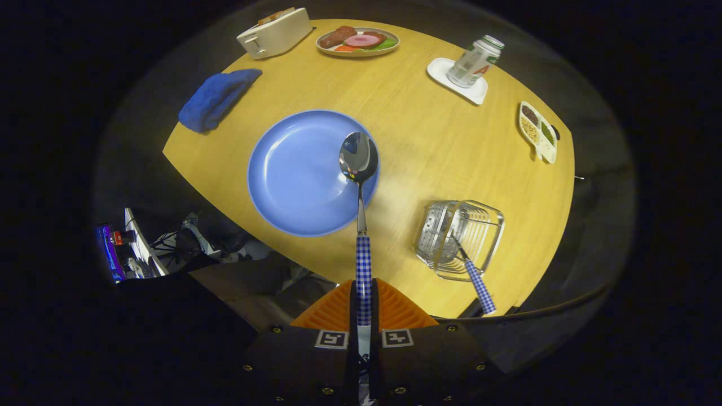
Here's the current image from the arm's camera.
Find a blue plate. Give the pixel, then the depth in m. Answer: (293,170), 0.263 m
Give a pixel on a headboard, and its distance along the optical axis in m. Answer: no headboard in view
Is the yellow wooden table @ (417,129) nearer than 0.6 m to the camera or not? (yes/no) Answer: yes
please estimate depth for the spot at (304,210)
Report lengths in m. Digits only. Answer: 0.264
Give the pixel coordinates of a white coaster. Answer: (475,93)
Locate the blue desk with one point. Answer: no blue desk visible
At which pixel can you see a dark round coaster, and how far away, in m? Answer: not found
